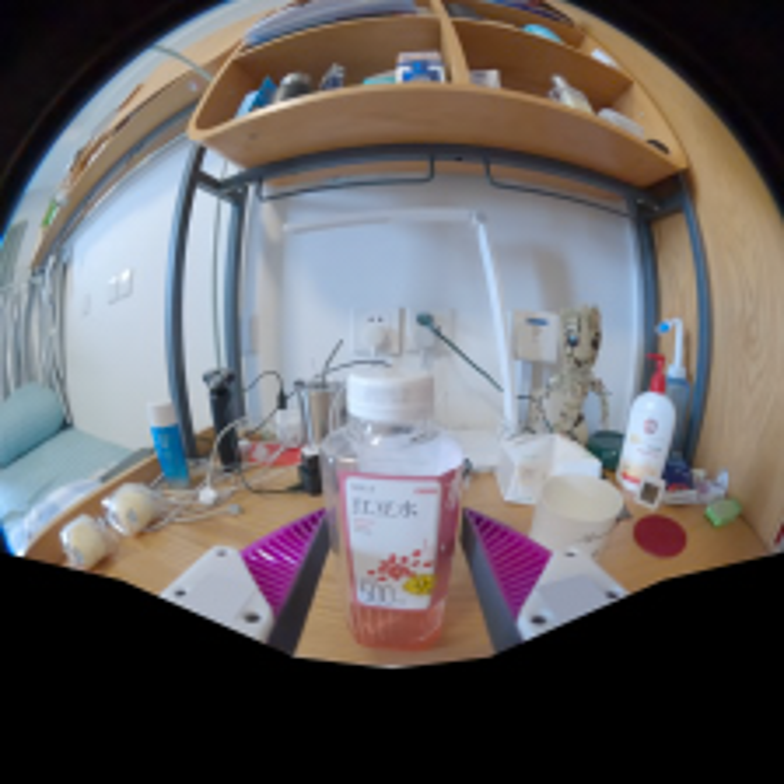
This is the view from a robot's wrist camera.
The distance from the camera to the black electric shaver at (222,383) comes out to 0.39 meters.
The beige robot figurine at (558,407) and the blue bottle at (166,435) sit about 0.56 meters from each other.
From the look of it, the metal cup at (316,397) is 0.43 meters from the camera.
